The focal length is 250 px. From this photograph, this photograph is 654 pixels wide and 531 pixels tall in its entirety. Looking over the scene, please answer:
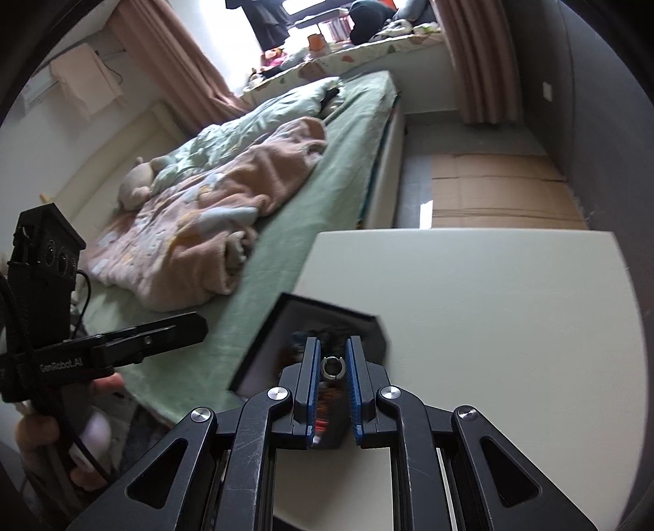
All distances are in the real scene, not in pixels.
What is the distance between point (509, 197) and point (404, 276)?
89.8 centimetres

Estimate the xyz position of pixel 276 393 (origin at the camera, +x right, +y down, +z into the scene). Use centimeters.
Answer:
(-1.8, 3.8, 7.9)

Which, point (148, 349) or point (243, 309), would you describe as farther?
point (243, 309)

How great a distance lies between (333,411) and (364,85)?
1264 mm

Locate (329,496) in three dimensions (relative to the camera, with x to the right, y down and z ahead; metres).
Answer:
(-0.001, 0.189, 0.161)

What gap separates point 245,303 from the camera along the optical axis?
0.35 metres

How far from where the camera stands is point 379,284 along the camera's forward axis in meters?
0.28

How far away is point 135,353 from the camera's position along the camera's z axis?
9.7cm

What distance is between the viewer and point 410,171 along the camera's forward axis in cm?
112.0

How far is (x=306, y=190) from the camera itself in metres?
0.47

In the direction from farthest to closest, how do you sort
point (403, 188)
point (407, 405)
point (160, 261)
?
point (403, 188) → point (160, 261) → point (407, 405)

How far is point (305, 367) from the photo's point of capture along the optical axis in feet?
0.32

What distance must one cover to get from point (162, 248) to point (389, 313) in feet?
1.42

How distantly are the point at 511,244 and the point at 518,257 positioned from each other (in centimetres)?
2.0

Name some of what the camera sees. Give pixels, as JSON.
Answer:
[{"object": "small ring", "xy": [332, 366]}]

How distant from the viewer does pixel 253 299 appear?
345 mm

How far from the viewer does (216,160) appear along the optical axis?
0.82 m

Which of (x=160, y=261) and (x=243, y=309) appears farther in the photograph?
(x=160, y=261)
